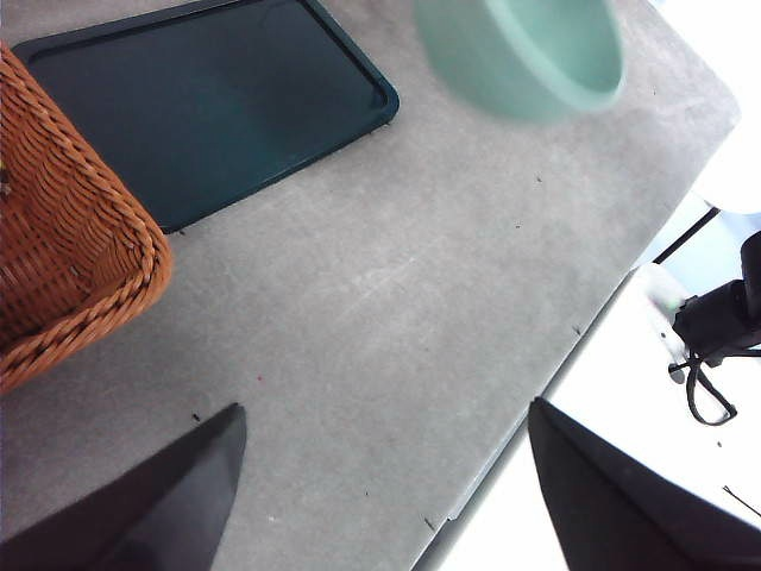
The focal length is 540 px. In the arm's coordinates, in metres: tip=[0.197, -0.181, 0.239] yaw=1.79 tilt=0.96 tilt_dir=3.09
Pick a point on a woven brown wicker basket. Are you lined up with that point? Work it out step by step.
Woven brown wicker basket: pixel (86, 258)
Spot straight below the gripper: (249, 537)
Error right in the image ≈ -0.113 m
Error up in the image ≈ 0.133 m
Image right, in the arm's axes = (cos(yaw), sin(yaw)) = (cos(1.79), sin(1.79)) = (-0.217, 0.976)
Image up, in the arm's axes = (-sin(yaw), cos(yaw)) = (-0.976, -0.217)
Move = error right × image right + error up × image up = -0.113 × (-0.217, 0.976) + 0.133 × (-0.976, -0.217) = (-0.105, -0.139) m
Goal = tip + move = (0.197, -0.181) + (-0.105, -0.139) = (0.092, -0.320) m
Length of the move = √((-0.105)² + (-0.139)²) = 0.174 m
Lined up (within 0.02 m)? 0.174 ≥ 0.02, so no
